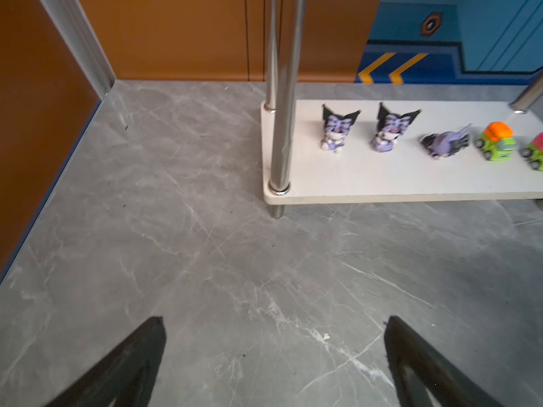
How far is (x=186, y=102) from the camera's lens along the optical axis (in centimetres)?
49.3

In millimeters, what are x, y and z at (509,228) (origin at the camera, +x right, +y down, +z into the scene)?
(381, 38, 356)

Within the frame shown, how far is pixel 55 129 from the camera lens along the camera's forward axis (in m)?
0.41

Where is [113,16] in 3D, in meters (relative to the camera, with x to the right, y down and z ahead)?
(-0.318, -0.353, 0.460)

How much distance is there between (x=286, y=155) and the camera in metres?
0.25

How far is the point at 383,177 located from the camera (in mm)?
317

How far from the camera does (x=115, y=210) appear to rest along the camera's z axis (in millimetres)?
350

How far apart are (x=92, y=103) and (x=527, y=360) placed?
82.2 centimetres

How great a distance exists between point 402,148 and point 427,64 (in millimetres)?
390

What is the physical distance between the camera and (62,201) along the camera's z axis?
357mm

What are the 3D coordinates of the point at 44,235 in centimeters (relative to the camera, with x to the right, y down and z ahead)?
(-31.8, 4.1, 32.8)

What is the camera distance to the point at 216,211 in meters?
0.35

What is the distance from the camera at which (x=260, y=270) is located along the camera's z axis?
0.31 meters

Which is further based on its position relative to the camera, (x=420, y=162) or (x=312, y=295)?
(x=420, y=162)

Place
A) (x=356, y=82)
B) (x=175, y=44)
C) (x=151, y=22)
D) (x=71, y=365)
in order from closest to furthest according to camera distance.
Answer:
(x=71, y=365), (x=151, y=22), (x=175, y=44), (x=356, y=82)

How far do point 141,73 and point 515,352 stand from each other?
0.81 meters

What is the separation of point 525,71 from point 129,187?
995 millimetres

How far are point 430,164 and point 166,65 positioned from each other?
0.58m

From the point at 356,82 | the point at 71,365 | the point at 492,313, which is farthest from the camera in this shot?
the point at 356,82

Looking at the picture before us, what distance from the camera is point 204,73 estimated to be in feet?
1.83

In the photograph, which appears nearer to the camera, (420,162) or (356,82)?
(420,162)

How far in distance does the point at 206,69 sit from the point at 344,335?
0.58 m
